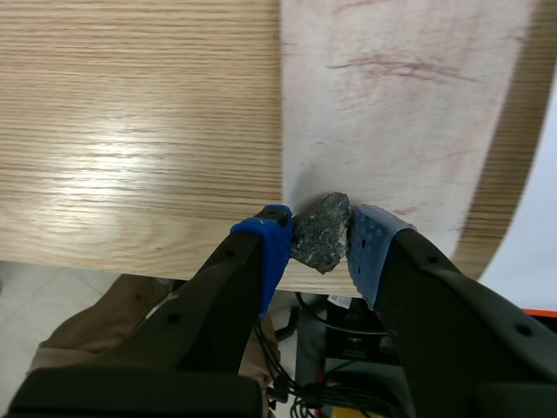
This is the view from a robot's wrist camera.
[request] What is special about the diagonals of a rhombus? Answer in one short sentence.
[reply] They cross at right angles and cut each other in half.
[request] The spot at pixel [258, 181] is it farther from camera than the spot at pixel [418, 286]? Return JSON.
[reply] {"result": true}
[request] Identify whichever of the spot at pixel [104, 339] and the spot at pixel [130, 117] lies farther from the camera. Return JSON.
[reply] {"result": "spot at pixel [104, 339]"}
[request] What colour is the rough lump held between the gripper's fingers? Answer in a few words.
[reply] Dark grey
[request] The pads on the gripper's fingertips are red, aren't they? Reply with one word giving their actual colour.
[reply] Blue
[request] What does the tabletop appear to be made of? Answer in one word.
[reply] Wood
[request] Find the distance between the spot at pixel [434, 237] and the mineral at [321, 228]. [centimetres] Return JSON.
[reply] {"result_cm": 4.3}
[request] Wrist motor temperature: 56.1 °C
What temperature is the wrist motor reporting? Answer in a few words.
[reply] 56.1 °C
